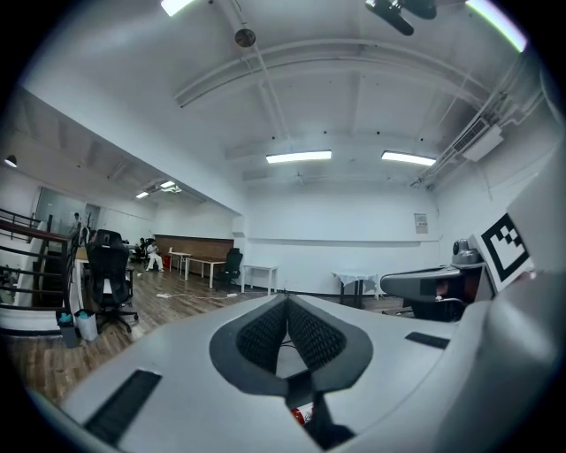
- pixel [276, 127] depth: 2.29 m
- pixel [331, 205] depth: 3.54 m
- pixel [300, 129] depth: 2.41 m
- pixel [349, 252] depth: 3.32 m
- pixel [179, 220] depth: 4.83 m
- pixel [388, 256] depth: 3.05 m
